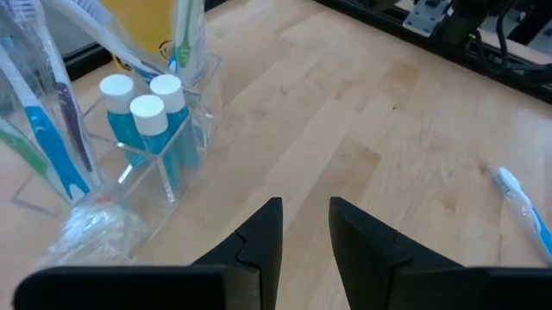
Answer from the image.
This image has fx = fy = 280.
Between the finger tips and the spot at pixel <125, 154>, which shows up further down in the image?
In the image, the finger tips appear further down.
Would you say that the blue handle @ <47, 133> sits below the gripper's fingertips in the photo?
No.
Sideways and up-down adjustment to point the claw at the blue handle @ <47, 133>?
The move is 13.8 centimetres left and 1.6 centimetres up.
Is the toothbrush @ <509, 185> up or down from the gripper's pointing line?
For pointing at the toothbrush @ <509, 185>, the required vertical shift in gripper coordinates is down.
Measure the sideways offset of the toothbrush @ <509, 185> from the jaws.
Best guess: 24.9 centimetres right.
